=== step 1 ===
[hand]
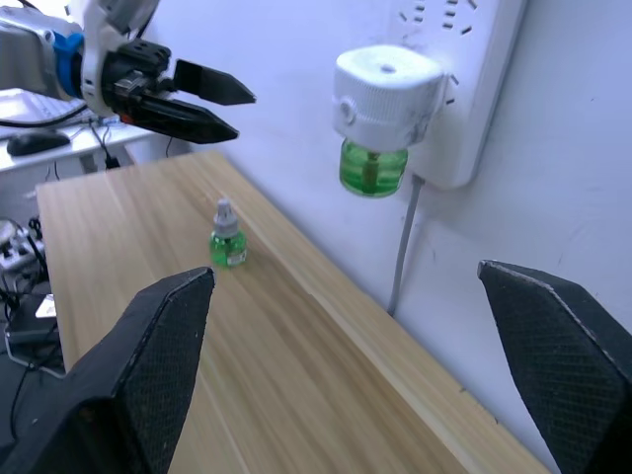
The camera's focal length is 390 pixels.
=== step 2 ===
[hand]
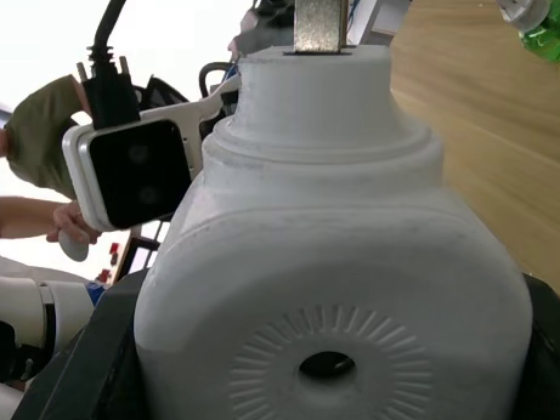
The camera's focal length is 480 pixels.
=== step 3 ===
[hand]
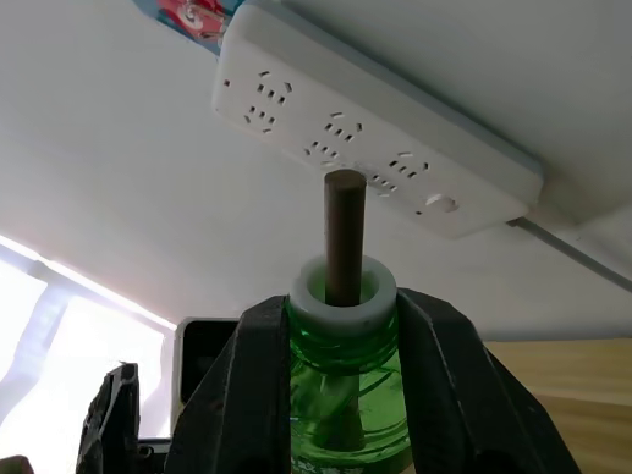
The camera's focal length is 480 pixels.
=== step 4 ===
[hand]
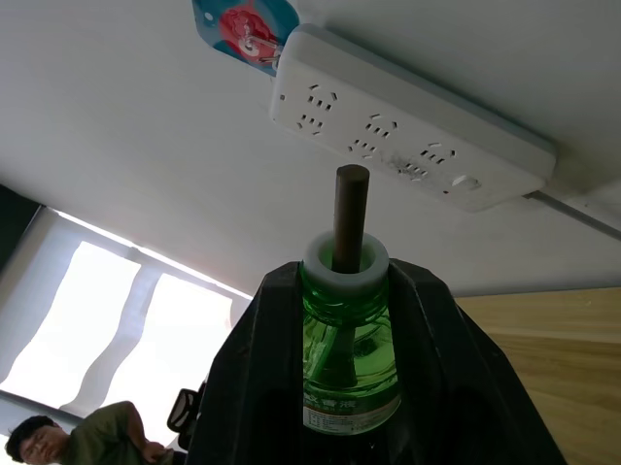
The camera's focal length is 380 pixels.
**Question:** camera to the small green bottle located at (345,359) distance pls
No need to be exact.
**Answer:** About 93 millimeters.

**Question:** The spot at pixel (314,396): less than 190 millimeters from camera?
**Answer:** Yes

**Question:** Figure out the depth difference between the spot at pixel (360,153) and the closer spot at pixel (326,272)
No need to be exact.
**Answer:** Just about 174 millimeters.

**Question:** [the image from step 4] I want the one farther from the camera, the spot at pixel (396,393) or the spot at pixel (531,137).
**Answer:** The spot at pixel (531,137) is further away.

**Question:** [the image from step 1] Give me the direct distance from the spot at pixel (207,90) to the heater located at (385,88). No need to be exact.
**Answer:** It's about 197 millimeters.

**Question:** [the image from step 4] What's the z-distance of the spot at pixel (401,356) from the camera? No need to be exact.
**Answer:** I'd estimate 79 millimeters.

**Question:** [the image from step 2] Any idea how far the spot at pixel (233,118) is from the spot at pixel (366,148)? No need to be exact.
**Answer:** Close to 21 millimeters.

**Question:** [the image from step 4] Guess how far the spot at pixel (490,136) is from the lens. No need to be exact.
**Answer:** Roughly 213 millimeters.

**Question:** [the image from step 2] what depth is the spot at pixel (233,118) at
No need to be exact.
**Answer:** It's 73 millimeters away.

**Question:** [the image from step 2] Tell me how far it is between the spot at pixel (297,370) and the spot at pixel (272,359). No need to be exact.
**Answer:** It's about 5 millimeters.

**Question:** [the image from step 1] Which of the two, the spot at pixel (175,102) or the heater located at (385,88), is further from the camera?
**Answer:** The spot at pixel (175,102), by depth.

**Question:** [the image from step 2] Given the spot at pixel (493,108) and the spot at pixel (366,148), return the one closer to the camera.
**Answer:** That would be the spot at pixel (366,148).

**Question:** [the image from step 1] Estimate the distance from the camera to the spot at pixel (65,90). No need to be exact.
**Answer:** I'd say 300 millimeters.

